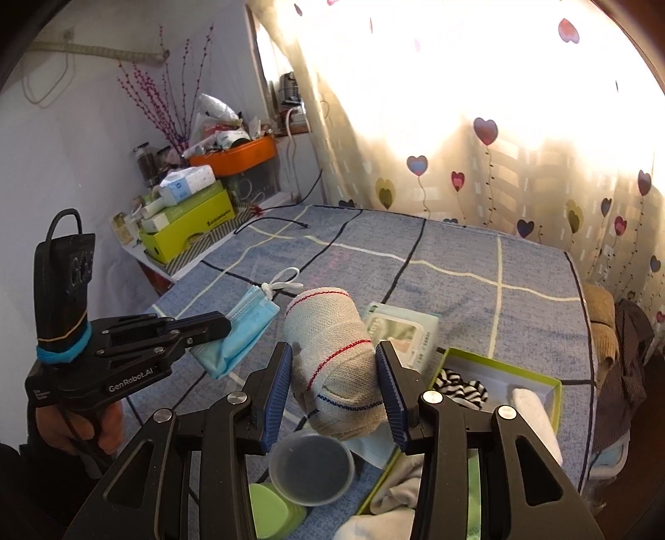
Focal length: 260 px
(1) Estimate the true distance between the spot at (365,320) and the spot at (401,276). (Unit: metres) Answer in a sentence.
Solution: The spot at (365,320) and the spot at (401,276) are 0.159 m apart.
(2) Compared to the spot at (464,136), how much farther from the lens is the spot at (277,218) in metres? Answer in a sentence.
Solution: Along the optical axis, the spot at (277,218) lies beyond the spot at (464,136) by 0.206 m.
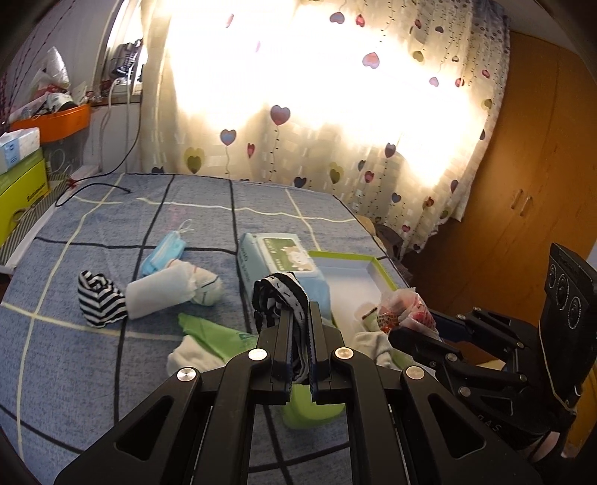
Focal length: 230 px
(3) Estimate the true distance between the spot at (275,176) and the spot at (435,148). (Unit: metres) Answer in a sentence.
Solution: The spot at (275,176) and the spot at (435,148) are 0.687 m apart.
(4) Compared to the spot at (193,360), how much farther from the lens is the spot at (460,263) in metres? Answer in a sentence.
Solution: Along the optical axis, the spot at (460,263) lies beyond the spot at (193,360) by 0.705 m.
